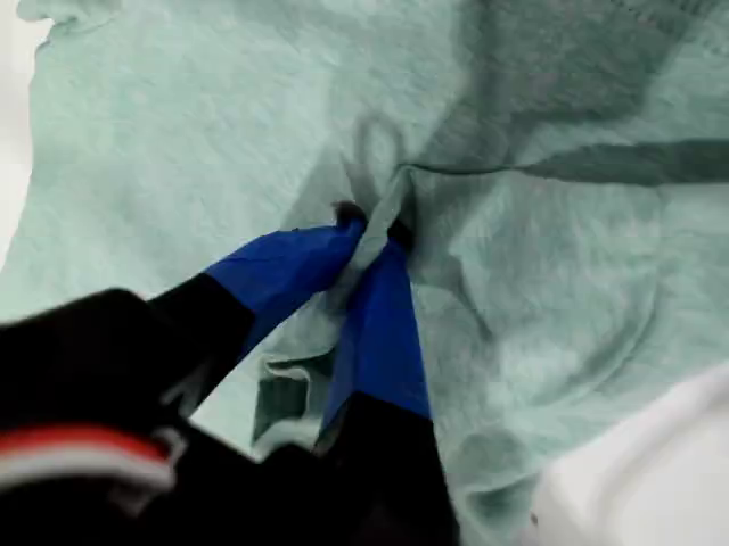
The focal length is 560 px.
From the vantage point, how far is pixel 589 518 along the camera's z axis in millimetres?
168

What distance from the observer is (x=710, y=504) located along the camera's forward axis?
150 mm

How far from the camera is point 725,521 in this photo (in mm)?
150

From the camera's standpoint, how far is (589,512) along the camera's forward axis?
168mm

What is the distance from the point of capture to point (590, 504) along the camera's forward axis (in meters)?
0.17
